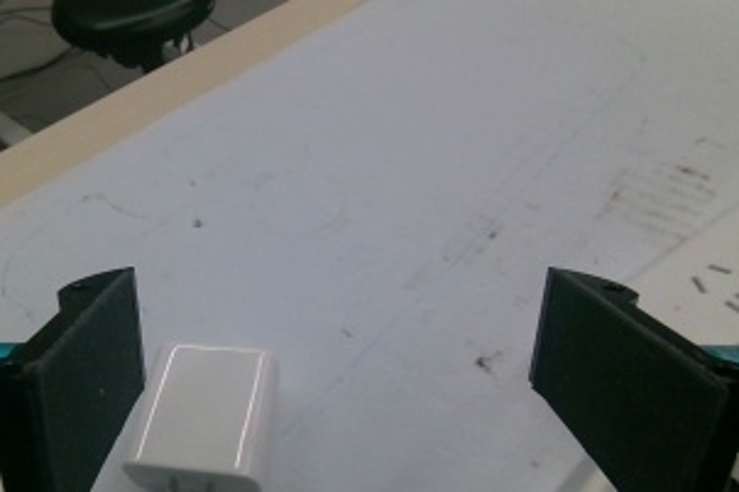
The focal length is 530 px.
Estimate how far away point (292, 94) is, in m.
0.35
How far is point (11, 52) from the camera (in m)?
1.66
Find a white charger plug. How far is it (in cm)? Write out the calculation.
Position in the image: (204, 414)
Edges: (134, 426), (264, 446)
Size in pixels = √((264 - 134)² + (446 - 426)²) = 132 px
True size ≈ 4.5 cm
Distance = focal length × true size / size in pixels = 530 × 4.5 / 132 = 18.1 cm
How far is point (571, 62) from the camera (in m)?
0.36
